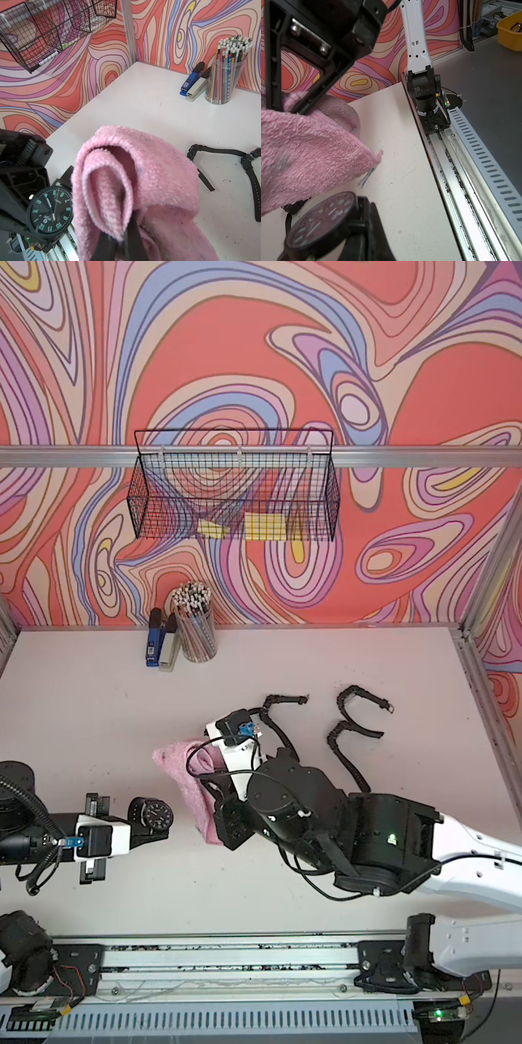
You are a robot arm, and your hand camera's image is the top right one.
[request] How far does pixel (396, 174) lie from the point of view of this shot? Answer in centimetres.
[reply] About 40.9 centimetres from the camera.
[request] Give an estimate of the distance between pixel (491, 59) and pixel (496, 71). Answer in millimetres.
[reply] About 71 millimetres apart.
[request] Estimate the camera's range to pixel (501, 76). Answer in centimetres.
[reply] Around 52.4 centimetres.
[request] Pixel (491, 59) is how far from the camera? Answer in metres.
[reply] Approximately 0.590 metres.
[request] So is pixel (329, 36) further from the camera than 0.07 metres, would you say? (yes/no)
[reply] yes
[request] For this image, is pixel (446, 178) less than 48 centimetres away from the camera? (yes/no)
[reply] yes
